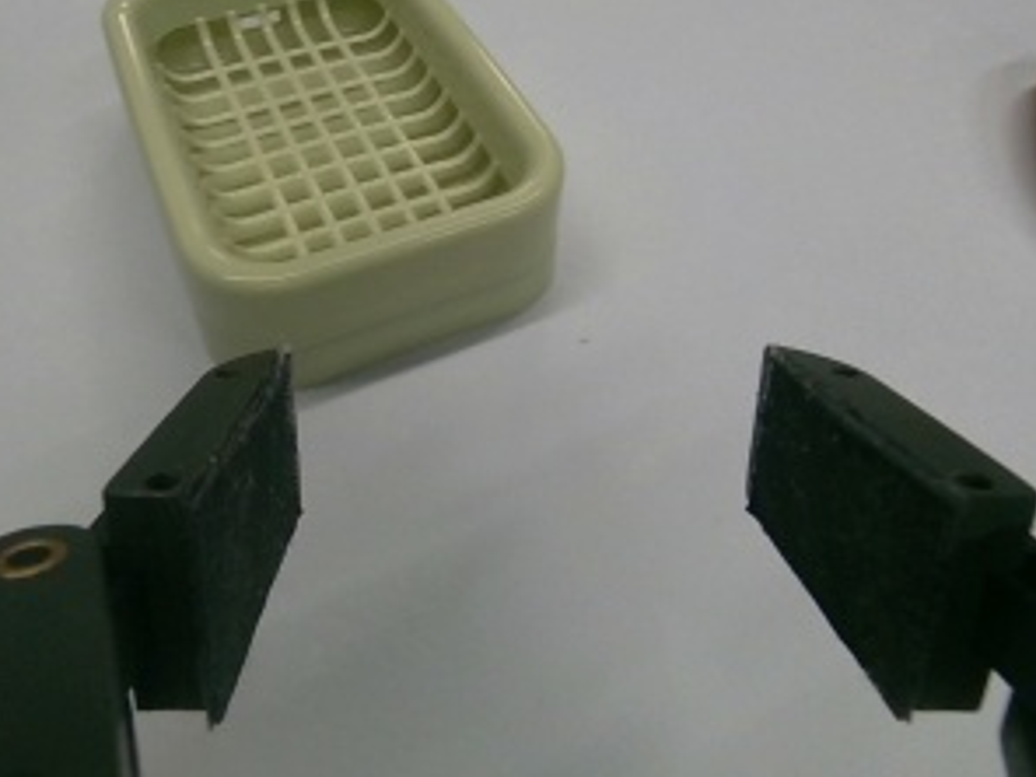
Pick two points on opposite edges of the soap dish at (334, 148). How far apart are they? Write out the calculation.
True size ≈ 8.3 cm
Opposite edges: (163, 203), (510, 83)
Size in the image = √((510 - 163)² + (203 - 83)²) = 367 px
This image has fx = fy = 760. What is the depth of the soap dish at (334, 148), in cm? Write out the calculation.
Depth = focal length × true size / size in the image = 760 × 8.3 / 367 = 17.2 cm
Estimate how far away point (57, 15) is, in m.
0.246
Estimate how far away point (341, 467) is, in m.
0.156
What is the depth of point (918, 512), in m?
0.070
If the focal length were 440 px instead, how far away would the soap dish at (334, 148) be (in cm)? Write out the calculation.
Depth = focal length × true size / size in the image = 440 × 8.3 / 367 = 10.0 cm
